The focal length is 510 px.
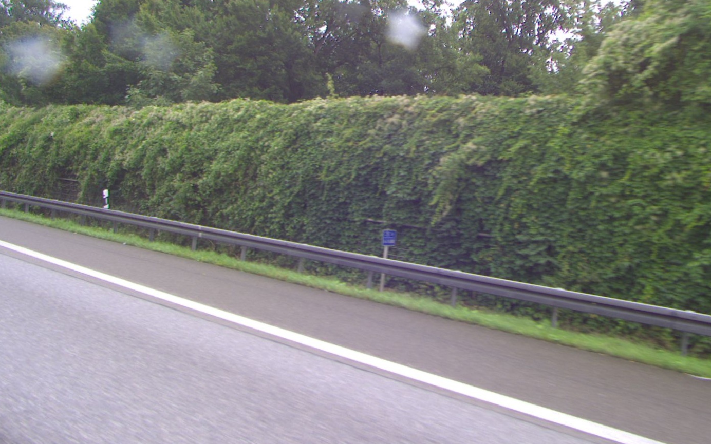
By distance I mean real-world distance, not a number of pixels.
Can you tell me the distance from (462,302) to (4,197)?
18.6m

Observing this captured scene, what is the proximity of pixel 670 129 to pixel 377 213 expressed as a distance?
22.2 feet

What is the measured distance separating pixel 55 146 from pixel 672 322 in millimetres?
21968

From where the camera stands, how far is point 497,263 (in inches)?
430

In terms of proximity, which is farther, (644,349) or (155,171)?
(155,171)

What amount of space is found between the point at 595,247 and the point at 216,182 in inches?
433

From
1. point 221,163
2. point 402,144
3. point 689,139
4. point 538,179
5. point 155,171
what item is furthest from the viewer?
point 155,171

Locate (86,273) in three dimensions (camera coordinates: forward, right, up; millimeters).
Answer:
(8971, -4530, -841)

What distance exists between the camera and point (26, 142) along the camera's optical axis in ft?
75.7

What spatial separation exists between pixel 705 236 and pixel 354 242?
313 inches

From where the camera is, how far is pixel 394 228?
42.3 ft

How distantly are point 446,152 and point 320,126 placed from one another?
13.1 feet

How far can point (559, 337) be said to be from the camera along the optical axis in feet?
25.9

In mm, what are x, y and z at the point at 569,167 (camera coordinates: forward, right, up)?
(9873, 4316, 1067)

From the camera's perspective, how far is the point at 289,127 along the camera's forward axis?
14.2 metres

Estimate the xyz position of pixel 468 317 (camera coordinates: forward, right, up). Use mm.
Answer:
(8738, 1979, -1611)

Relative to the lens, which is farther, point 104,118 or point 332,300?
point 104,118

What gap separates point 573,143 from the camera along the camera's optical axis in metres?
9.91

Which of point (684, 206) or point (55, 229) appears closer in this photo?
point (684, 206)

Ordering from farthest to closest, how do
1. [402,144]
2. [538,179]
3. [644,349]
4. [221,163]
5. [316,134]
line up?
1. [221,163]
2. [316,134]
3. [402,144]
4. [538,179]
5. [644,349]

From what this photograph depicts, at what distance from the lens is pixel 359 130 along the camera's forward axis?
42.8 ft

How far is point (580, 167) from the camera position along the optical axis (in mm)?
9824

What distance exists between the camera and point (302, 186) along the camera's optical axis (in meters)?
13.9
